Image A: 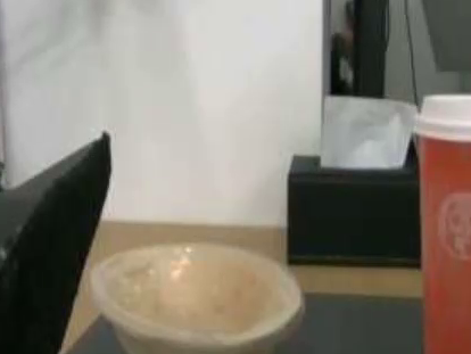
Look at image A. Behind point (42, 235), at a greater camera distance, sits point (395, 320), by 47.0cm.
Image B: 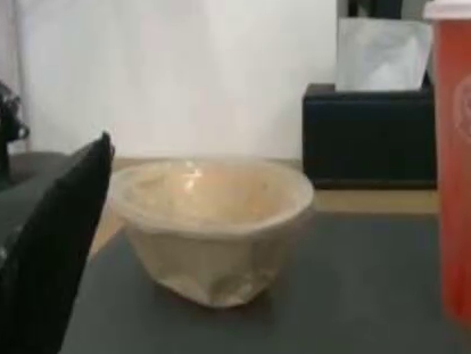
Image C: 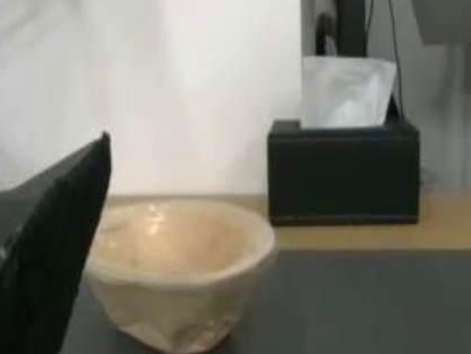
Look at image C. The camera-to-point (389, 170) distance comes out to 70.8cm.
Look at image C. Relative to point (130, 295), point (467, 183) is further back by 240.6cm.
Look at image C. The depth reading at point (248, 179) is 89.4cm.
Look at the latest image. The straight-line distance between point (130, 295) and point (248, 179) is 47.9cm.
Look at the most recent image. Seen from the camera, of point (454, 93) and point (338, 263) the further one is point (454, 93).
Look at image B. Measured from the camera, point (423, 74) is 74.1cm away.
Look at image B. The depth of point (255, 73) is 88.1cm.
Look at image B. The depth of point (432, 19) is 38.4cm.
